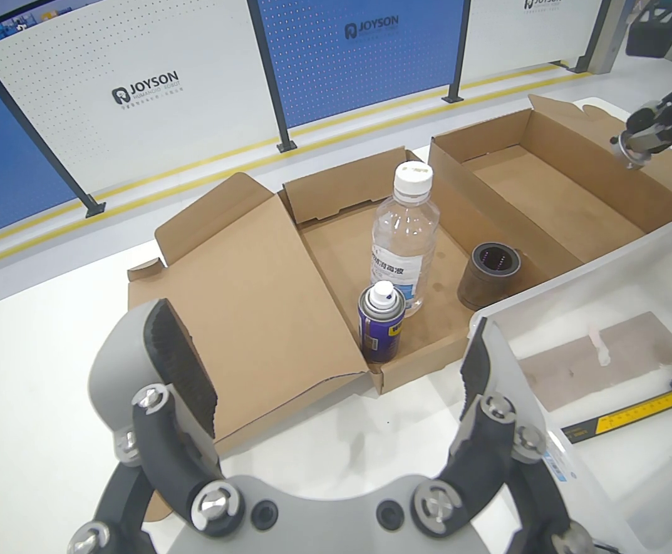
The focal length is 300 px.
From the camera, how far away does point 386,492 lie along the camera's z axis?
0.059 metres

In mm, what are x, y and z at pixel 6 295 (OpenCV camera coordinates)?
(-2037, 100, 1664)

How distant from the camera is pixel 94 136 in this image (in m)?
1.860

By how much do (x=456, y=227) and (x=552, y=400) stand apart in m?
0.245

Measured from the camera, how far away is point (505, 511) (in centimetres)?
23.8

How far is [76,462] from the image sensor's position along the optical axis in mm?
293

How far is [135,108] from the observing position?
1855 mm

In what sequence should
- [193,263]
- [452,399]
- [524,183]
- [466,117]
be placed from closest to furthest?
[452,399] → [193,263] → [524,183] → [466,117]

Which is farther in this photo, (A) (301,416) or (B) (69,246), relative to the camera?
(B) (69,246)

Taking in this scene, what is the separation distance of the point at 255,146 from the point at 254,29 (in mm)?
703

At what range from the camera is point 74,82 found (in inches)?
64.51

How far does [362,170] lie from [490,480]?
46.6cm

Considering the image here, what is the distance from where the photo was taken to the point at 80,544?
53mm

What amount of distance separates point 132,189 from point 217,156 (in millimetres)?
663

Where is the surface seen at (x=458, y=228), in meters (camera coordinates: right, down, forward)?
(0.172, -0.068, 0.431)

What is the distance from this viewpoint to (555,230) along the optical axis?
443mm

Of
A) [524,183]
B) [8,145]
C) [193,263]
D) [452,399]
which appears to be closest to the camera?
[452,399]

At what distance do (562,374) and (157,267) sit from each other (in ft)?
1.802

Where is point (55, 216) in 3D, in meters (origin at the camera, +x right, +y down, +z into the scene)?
(-2.033, -0.452, 2.053)

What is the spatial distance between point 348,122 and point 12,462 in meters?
2.613

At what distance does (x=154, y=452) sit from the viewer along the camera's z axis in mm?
68

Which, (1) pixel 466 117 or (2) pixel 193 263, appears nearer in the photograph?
(2) pixel 193 263

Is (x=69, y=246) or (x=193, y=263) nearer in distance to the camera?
(x=193, y=263)
